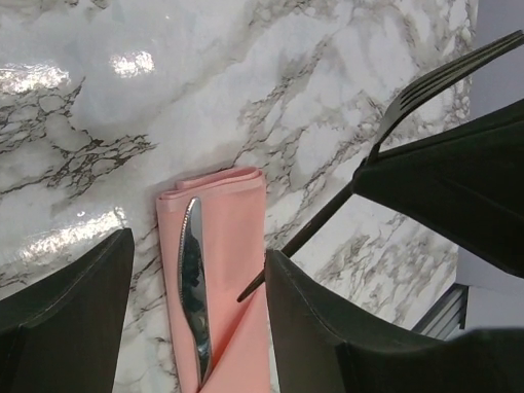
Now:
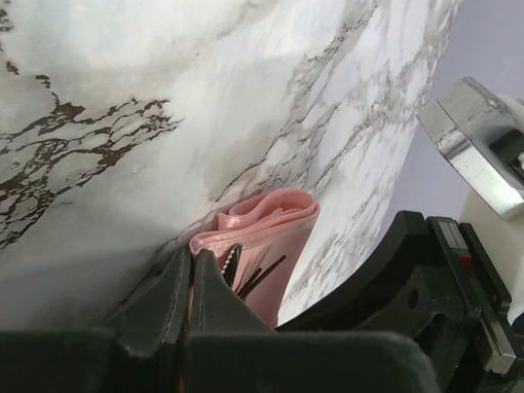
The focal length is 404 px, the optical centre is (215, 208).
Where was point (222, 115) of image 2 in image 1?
[186, 140]
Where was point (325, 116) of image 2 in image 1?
[292, 136]
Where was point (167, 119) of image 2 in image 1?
[149, 144]
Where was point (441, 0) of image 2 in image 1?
[426, 33]
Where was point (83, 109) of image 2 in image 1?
[103, 141]
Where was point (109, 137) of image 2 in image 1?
[117, 152]
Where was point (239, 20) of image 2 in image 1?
[183, 92]
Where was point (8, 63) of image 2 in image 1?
[72, 126]
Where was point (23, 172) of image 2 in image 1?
[81, 166]
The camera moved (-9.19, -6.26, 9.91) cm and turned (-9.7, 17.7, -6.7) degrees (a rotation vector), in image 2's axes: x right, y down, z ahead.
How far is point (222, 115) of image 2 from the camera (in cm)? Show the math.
Match in image 1: (186, 140)
Lens distortion: small
Corrected for the turn = (186, 140) rotated by (9.7, -17.7, 6.7) degrees = (63, 47)
Disparity in x = 63 − 222 = -159 px
Pixels from centre = 63 − 215 = -152 px
Depth = (focal length × move right − pixels from centre × move ahead) ÷ disparity = (404 × (-9.19) − (-152) × 9.91) ÷ (-159) = (-3712.76 − (-1506.32)) ÷ (-159) = -2206.44 ÷ (-159) = 13.9 cm
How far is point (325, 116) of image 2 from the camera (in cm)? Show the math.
Match in image 1: (292, 136)
Lens distortion: small
Corrected for the turn = (292, 136) rotated by (9.7, -17.7, 6.7) degrees = (179, 66)
Disparity in x = 179 − 325 = -146 px
Pixels from centre = 179 − 215 = -36 px
Depth = (focal length × move right − pixels from centre × move ahead) ÷ disparity = (404 × (-9.19) − (-36) × 9.91) ÷ (-146) = (-3712.76 − (-356.76)) ÷ (-146) = -3356 ÷ (-146) = 23.0 cm
